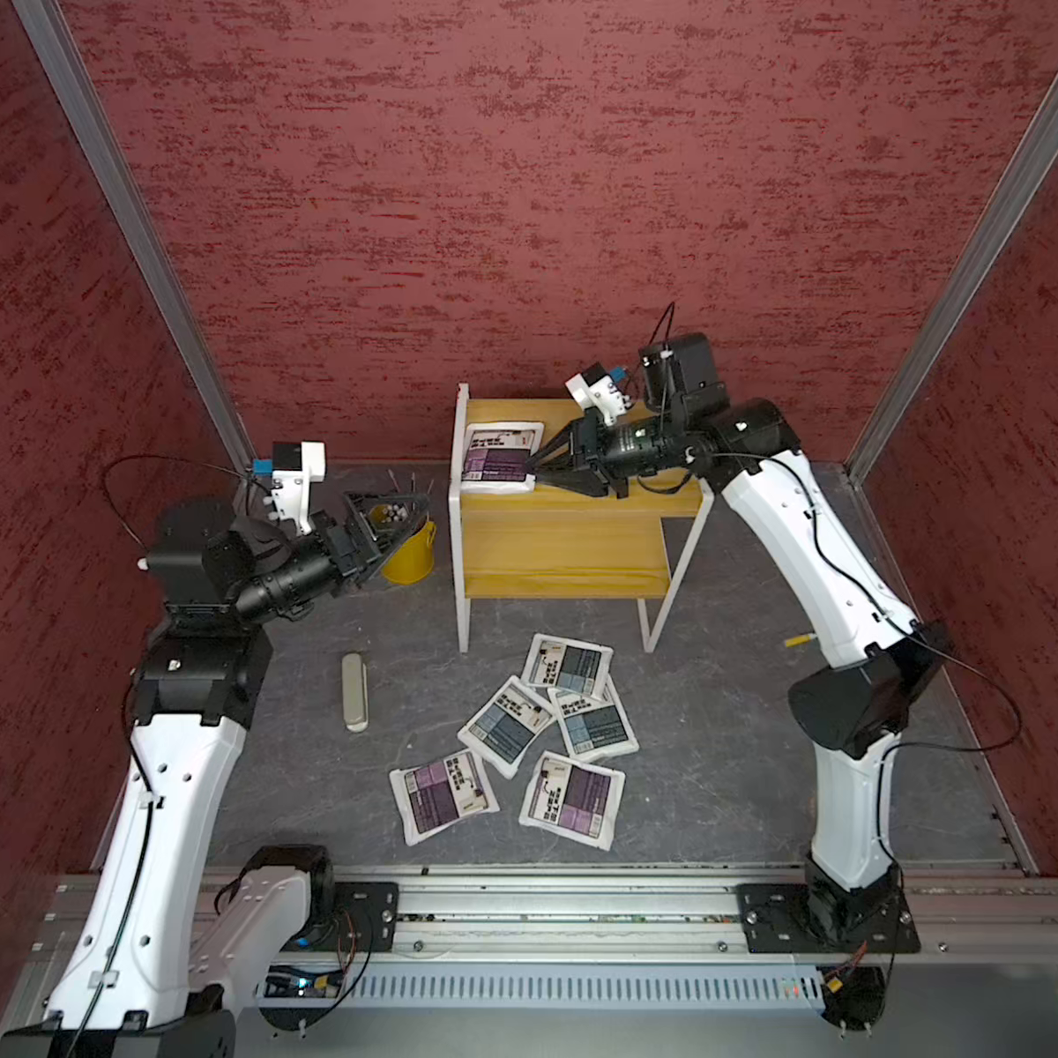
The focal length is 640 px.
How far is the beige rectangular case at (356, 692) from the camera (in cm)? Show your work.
Edges: (356, 652), (356, 733)
Real span ≈ 11.2 cm
Span in the image = 733 - 652 = 81 px
Depth = focal length × real span / span in the image = 640 × 11.2 / 81 = 88.5 cm
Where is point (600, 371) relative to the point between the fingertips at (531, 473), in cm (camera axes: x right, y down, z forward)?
7.9, -11.4, -0.8
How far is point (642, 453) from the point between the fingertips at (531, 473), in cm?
14.0
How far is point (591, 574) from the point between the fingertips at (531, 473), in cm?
21.1
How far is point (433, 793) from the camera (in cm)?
83.6
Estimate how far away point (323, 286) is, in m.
0.982
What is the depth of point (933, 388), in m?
1.060
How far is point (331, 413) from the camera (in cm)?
117.9
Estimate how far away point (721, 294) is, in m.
0.994
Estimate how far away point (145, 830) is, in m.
0.414
